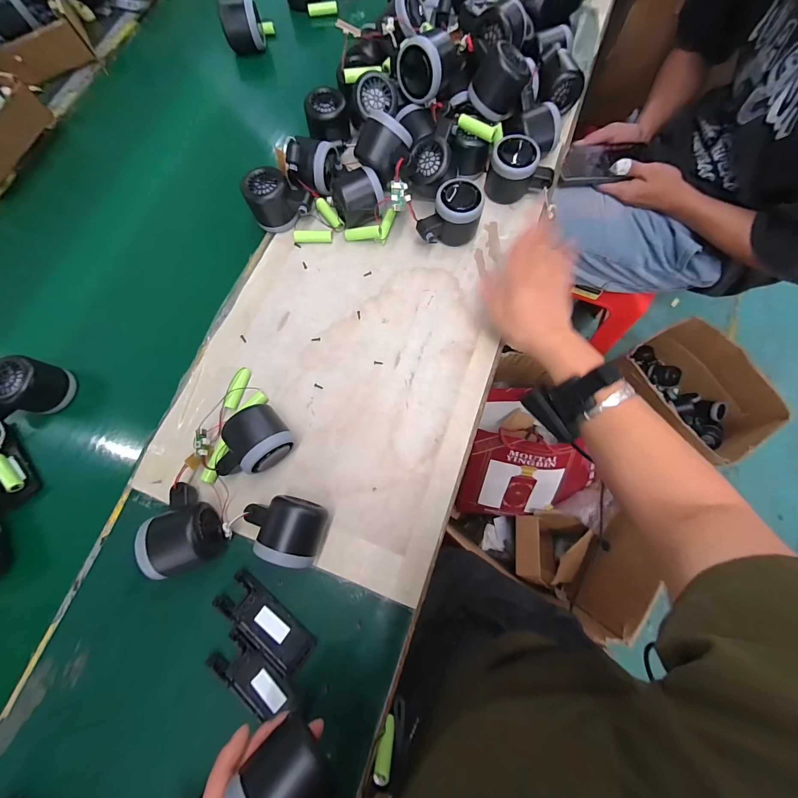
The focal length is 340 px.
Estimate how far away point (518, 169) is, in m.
0.41
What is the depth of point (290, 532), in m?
0.31
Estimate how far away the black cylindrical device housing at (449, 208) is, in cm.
42.4
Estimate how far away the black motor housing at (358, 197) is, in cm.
42.5
